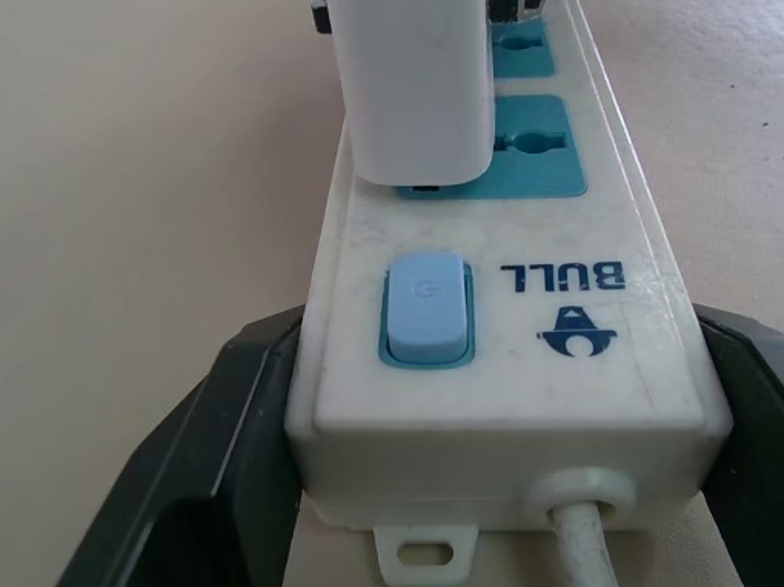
| true width of the pale blue switch at x=426, y=280 | 1.1 centimetres |
| the pale blue switch at x=426, y=280 depth (from camera) | 8.8 centimetres |
